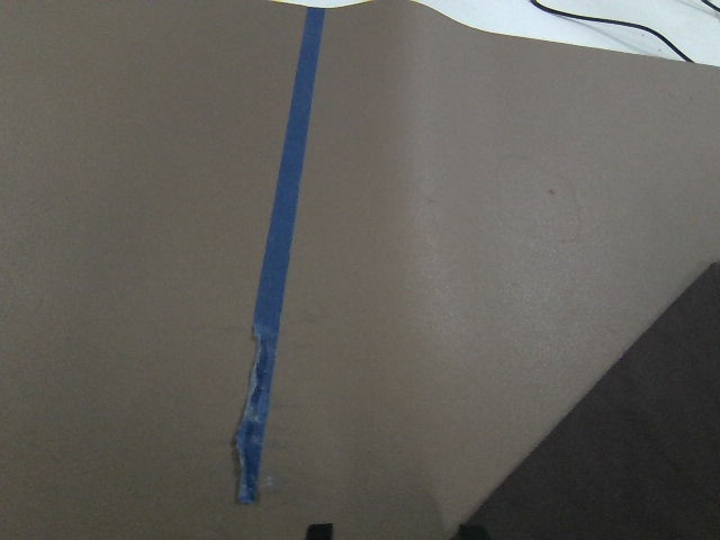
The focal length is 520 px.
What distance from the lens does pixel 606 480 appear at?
17.9cm

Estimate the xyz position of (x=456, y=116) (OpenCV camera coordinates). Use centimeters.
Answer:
(4.8, -7.9, 26.4)

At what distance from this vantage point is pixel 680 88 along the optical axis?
0.981 ft

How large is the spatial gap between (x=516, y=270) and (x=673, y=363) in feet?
0.23

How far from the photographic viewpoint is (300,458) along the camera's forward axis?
0.17 m

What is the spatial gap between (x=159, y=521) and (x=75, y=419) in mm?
44

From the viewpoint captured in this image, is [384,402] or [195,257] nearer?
[384,402]

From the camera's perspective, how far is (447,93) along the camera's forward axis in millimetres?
272

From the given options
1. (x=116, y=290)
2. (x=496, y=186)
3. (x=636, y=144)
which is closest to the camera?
(x=116, y=290)

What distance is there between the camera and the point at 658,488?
0.18 m

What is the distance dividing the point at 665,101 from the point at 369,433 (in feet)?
0.83

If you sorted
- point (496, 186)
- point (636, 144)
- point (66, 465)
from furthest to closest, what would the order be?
1. point (636, 144)
2. point (496, 186)
3. point (66, 465)

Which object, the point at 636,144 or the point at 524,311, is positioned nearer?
the point at 524,311

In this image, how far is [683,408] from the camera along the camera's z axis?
0.643 feet

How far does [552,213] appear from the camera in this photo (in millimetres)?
239

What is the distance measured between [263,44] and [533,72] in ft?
0.49

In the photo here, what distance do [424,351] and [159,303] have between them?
10.0cm

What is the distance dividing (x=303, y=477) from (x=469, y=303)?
0.300 feet

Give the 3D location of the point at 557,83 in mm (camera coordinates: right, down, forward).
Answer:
(108, -104, 287)

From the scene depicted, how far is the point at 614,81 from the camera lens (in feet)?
0.97

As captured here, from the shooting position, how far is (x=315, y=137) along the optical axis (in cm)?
24.5

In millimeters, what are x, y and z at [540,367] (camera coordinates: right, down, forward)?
(68, 36, 198)

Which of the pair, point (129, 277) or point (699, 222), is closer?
point (129, 277)
